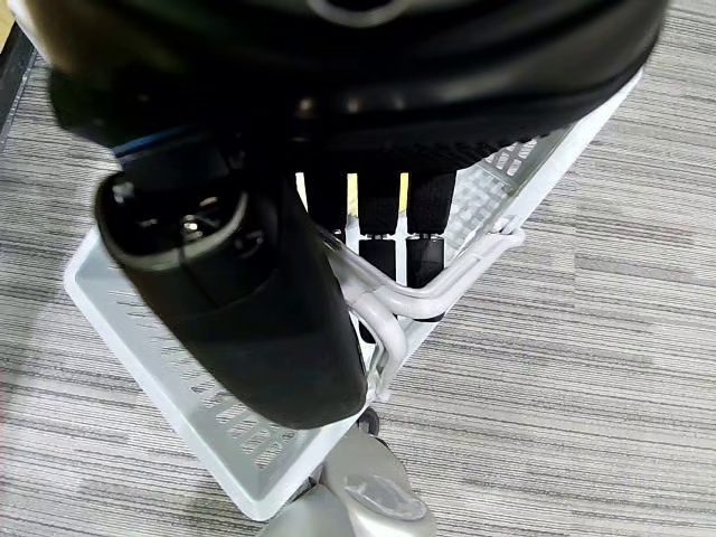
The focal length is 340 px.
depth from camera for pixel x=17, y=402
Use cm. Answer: 56.8
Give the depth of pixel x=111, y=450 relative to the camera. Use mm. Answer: 555
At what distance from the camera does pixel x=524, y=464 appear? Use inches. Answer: 21.8
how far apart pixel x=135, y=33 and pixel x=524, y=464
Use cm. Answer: 68.3
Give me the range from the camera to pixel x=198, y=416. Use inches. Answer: 9.5
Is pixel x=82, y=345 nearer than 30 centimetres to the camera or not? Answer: nope
